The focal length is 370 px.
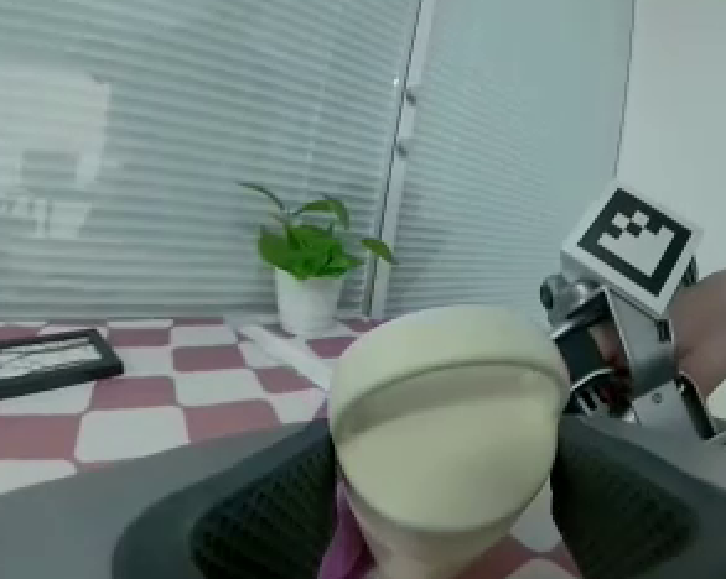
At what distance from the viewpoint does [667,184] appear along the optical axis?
1106 millimetres

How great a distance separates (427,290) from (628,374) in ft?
2.254

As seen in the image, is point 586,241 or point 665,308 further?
point 586,241

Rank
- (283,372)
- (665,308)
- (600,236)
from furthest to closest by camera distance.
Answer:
(283,372), (600,236), (665,308)

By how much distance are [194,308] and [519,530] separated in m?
0.544

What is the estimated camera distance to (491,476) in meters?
0.097

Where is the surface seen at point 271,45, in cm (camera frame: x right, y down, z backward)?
(-16.4, -38.8, -53.8)

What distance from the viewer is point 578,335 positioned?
178mm

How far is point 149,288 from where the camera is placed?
1.838ft

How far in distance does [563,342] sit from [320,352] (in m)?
0.383

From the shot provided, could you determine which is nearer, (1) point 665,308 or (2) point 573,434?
(2) point 573,434

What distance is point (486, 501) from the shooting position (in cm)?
9.7

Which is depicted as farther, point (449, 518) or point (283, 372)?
point (283, 372)

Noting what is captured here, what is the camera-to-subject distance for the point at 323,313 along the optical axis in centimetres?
56.8

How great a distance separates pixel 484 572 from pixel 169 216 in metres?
0.574

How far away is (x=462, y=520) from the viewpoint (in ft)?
0.316

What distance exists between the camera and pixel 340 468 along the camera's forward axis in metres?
0.110

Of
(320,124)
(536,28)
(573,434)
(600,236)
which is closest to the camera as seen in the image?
(573,434)

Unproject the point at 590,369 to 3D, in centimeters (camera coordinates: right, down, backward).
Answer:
(11.8, 4.6, -17.4)

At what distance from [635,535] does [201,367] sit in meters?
0.451

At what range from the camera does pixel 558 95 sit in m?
0.943

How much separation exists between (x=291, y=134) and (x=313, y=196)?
4.52 inches

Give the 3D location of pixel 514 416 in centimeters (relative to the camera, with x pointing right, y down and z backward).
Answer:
(4.1, 3.7, -9.8)
